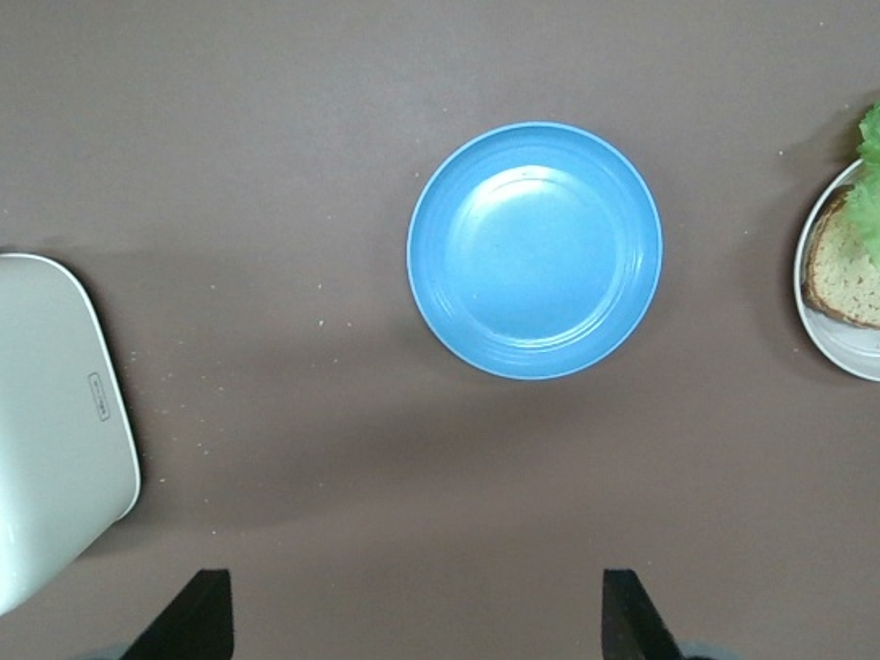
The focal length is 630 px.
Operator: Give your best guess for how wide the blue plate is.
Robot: I'd say 198 mm.
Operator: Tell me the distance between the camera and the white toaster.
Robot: 399 mm or so.
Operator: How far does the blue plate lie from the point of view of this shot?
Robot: Roughly 500 mm from the viewpoint.
